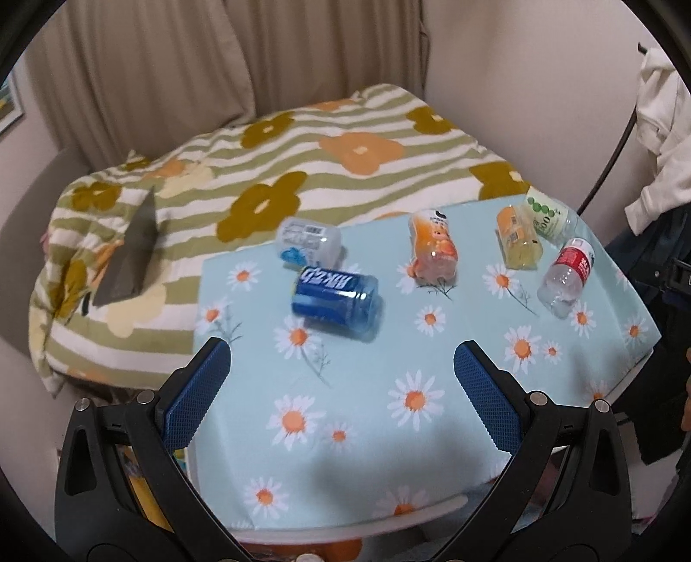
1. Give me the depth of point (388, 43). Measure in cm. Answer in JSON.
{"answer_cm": 110.1}
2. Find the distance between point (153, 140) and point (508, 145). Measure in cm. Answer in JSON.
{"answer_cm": 181.3}
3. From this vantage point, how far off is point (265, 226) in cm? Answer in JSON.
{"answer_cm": 68.8}
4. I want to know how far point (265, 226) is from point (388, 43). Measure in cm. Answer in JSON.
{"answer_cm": 130.2}
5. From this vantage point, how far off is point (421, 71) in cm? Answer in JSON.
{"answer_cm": 117.5}
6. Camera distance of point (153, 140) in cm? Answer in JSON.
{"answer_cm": 112.8}
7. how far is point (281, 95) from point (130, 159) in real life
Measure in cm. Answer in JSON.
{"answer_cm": 99.7}
